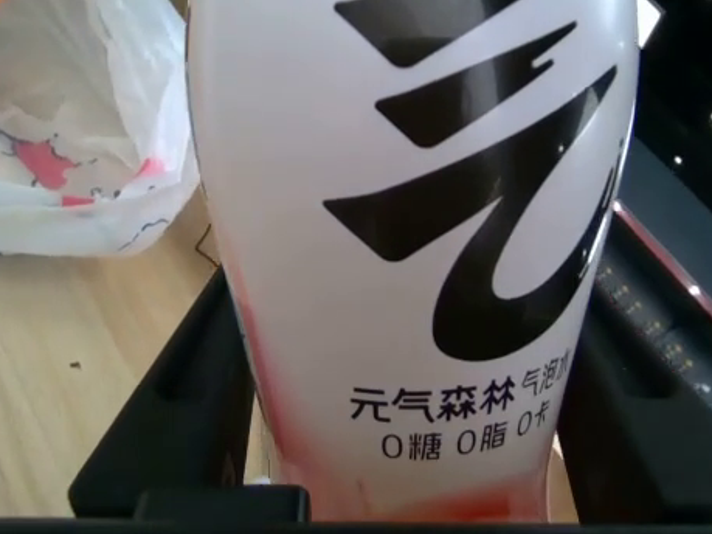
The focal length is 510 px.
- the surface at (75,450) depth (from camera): 22.0 cm.
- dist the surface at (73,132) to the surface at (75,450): 25.0 cm.
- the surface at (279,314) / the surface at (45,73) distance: 40.0 cm.
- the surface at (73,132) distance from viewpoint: 37.3 cm.
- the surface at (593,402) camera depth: 8.2 cm.
